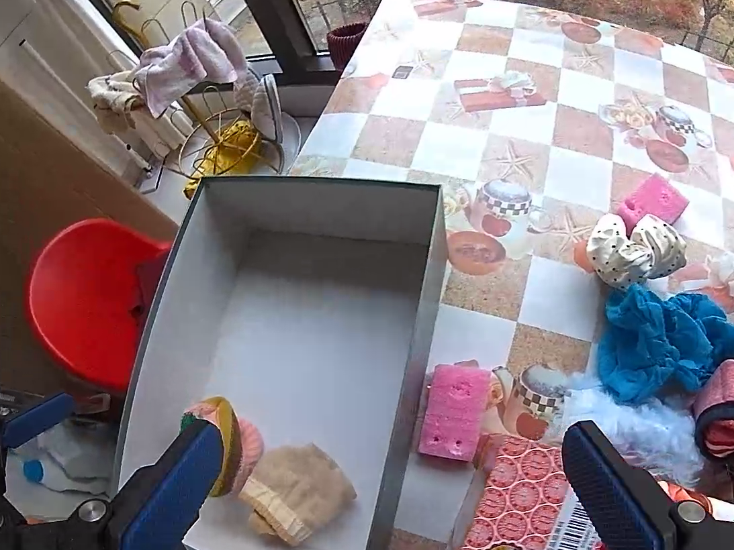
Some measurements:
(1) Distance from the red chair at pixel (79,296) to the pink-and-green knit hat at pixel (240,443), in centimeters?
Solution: Around 52.8 cm.
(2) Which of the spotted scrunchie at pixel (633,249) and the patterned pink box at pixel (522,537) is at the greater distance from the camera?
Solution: My answer is the spotted scrunchie.
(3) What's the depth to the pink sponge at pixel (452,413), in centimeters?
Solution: I'd say 30.0 cm.
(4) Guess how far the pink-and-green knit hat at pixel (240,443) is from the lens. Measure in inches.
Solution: It's 11.7 in away.
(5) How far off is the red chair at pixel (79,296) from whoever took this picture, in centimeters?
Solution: About 57.8 cm from the camera.
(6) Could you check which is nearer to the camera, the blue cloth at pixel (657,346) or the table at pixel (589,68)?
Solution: The blue cloth is nearer.
